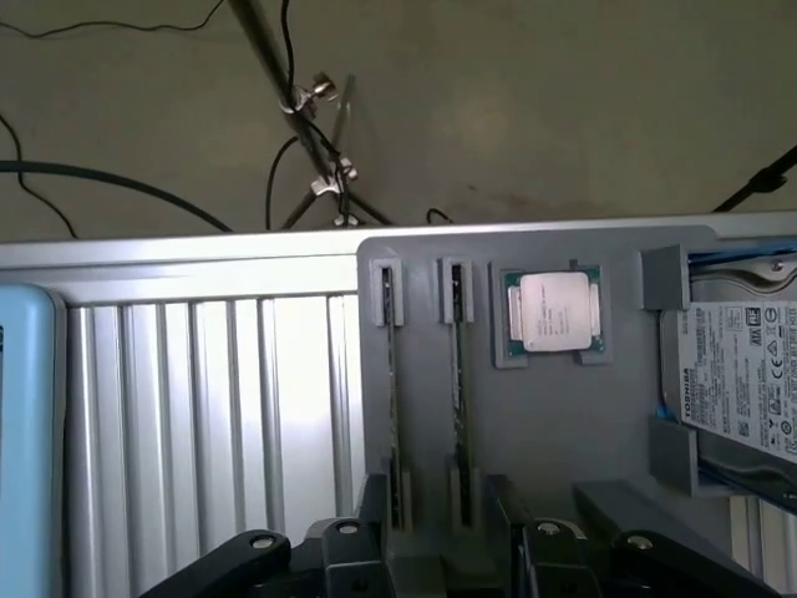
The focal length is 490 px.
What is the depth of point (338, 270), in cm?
28.2
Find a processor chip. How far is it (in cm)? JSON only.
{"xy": [552, 313], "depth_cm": 26.3}
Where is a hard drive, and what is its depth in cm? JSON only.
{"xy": [749, 385], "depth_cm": 20.6}
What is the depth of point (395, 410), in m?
0.260
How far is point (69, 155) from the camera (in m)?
1.128
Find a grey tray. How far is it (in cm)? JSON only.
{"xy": [549, 422], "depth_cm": 27.6}
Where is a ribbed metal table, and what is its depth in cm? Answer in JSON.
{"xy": [212, 411], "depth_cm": 28.0}
